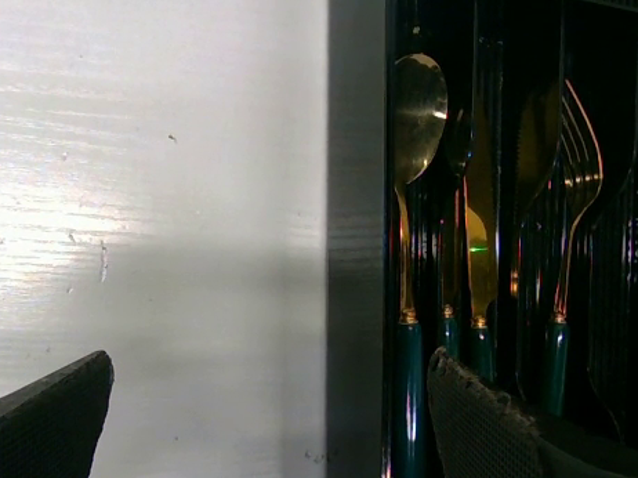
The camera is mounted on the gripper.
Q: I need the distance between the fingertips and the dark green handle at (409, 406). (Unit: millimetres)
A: 93
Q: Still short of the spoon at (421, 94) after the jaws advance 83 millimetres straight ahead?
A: yes
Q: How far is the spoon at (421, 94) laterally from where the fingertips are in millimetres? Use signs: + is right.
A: 55
